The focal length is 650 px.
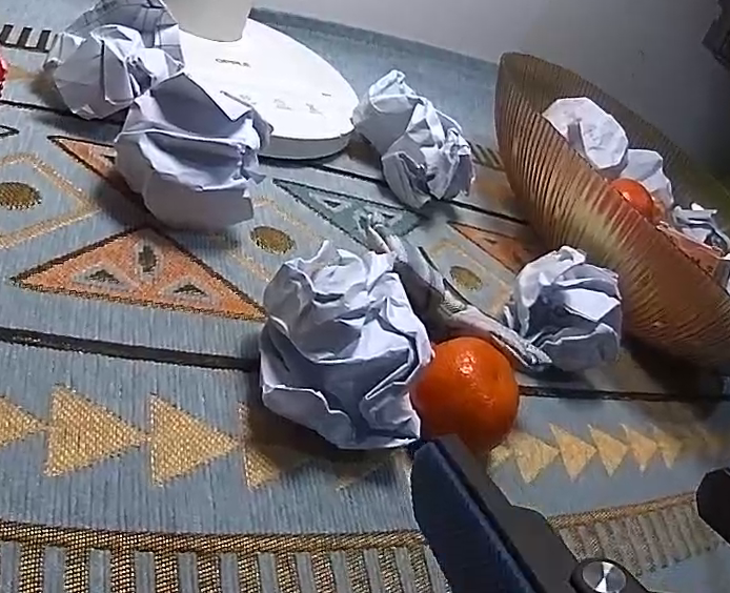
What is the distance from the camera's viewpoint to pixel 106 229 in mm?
209

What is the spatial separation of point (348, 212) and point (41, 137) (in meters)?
0.139

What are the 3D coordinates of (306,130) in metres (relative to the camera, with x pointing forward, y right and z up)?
(0.299, -0.026, 0.078)

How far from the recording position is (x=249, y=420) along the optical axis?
183mm

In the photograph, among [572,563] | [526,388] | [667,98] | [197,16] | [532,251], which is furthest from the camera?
[667,98]

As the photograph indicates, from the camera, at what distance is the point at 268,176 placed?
28.4 cm

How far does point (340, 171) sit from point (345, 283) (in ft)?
0.499

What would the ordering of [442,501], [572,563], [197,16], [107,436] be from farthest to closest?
[197,16] > [107,436] > [442,501] > [572,563]

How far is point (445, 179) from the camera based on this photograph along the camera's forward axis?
0.991 ft

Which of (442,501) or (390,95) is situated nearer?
(442,501)

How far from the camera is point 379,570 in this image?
0.167 metres

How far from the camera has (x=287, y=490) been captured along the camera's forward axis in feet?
0.565

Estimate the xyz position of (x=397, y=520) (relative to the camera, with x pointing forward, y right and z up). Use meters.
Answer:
(0.183, 0.012, -0.065)

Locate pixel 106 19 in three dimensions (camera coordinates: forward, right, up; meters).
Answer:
(0.251, -0.109, 0.124)

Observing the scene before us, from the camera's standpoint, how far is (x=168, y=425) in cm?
16.7

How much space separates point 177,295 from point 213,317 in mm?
14

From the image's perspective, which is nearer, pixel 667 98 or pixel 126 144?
pixel 126 144

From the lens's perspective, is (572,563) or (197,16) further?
(197,16)

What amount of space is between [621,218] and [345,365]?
0.536ft

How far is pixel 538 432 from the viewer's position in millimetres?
247

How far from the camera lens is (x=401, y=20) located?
45.0 centimetres

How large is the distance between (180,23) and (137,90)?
0.111 metres
